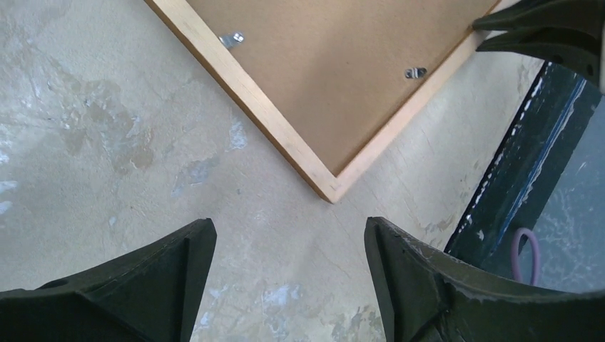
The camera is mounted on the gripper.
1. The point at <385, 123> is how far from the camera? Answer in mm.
251
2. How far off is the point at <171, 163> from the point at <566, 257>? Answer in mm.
513
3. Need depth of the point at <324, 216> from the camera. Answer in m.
0.257
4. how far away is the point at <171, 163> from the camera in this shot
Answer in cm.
20.2
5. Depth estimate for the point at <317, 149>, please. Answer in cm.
23.5
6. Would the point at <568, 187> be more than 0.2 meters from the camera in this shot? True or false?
true
